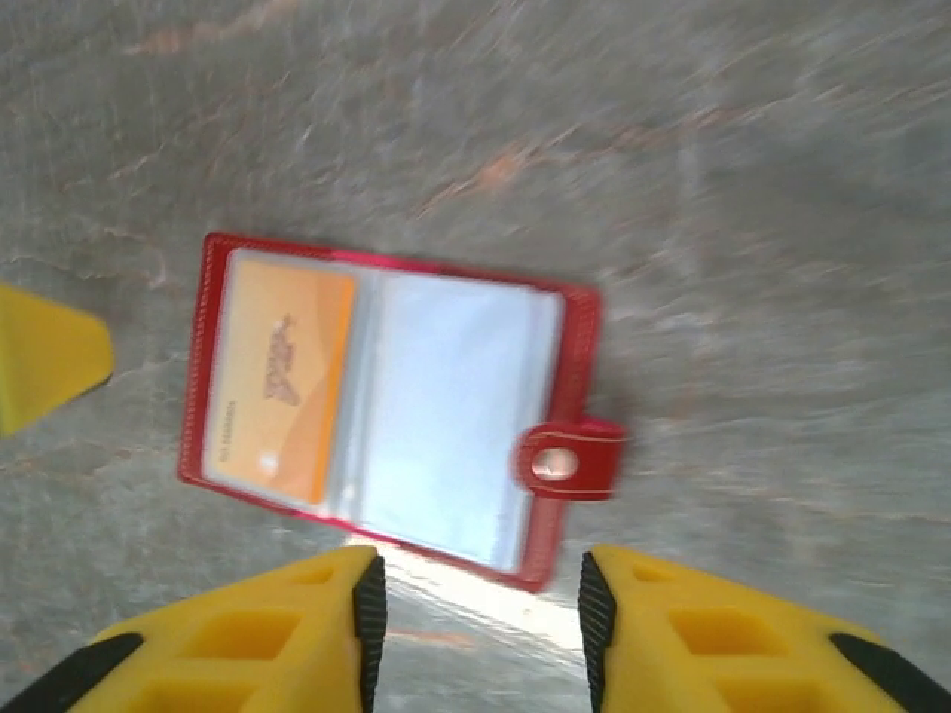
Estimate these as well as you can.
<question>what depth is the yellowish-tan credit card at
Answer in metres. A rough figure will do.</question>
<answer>0.22</answer>
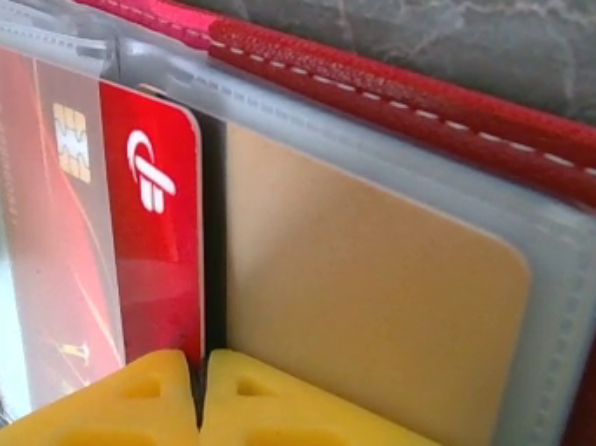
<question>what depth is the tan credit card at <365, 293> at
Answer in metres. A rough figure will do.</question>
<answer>0.07</answer>
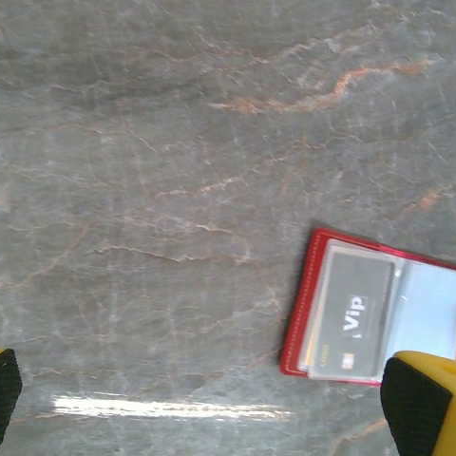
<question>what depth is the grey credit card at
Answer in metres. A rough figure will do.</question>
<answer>0.27</answer>
